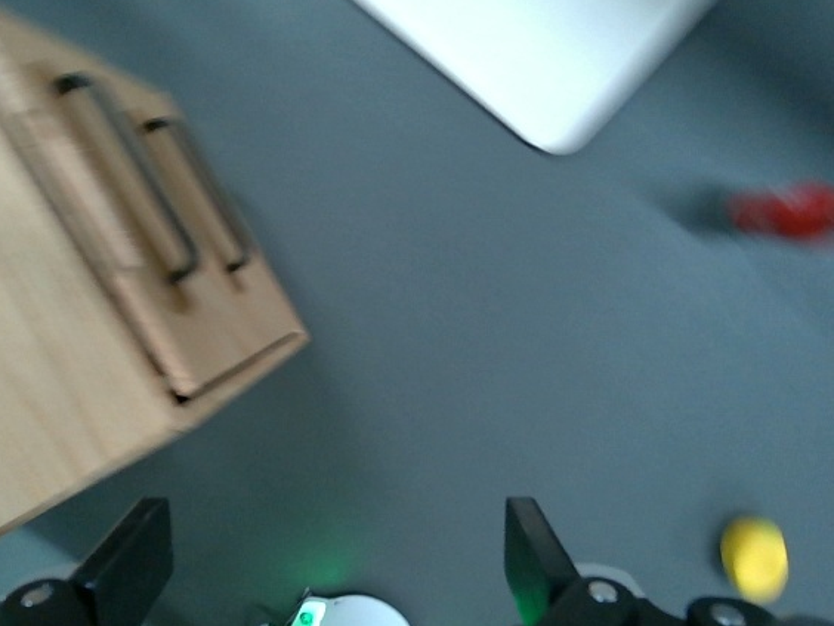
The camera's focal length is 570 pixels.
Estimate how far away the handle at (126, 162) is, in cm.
34.8
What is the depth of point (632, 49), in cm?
59.1
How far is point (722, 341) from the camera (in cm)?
62.2
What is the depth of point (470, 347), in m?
0.66
